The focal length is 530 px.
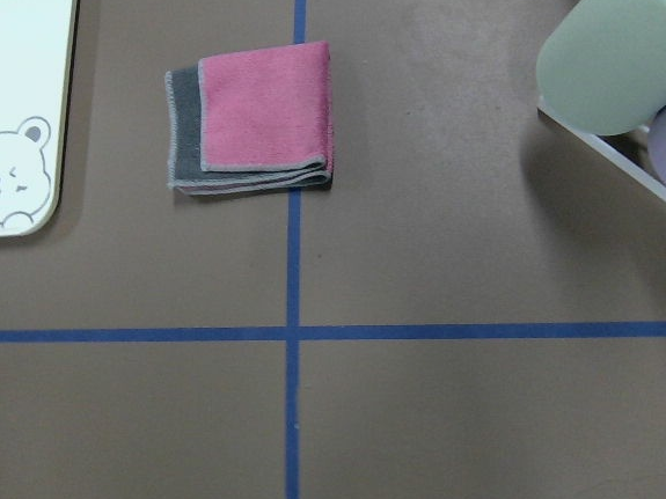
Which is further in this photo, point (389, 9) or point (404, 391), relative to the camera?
point (389, 9)

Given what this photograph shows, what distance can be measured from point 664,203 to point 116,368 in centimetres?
41.6

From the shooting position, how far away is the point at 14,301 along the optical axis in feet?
1.470

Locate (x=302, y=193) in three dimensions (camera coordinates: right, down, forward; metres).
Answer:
(-0.023, -0.043, 0.416)

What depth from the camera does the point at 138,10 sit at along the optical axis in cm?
48.6

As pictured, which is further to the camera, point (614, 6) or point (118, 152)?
point (118, 152)

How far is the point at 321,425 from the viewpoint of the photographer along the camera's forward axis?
1.235 feet

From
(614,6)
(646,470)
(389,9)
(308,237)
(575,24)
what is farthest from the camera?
(389,9)

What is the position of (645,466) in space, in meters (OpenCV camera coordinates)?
(0.194, 0.134, 0.332)

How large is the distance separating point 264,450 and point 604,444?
0.225 meters

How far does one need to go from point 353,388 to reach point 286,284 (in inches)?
3.58

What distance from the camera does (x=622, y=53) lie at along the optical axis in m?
0.261

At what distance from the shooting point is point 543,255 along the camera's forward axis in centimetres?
37.0

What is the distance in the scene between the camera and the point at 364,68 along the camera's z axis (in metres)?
0.427

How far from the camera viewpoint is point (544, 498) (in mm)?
339

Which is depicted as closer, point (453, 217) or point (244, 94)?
point (453, 217)

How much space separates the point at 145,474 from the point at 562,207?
357 mm

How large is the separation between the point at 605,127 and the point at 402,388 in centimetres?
21.0

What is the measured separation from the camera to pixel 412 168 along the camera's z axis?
402 millimetres

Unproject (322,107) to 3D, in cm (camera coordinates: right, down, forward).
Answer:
(-0.8, -11.1, 41.3)

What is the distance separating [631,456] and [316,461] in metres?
0.202

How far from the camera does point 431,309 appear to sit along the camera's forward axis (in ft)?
1.240

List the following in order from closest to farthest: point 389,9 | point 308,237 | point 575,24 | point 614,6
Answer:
point 614,6 < point 575,24 < point 308,237 < point 389,9
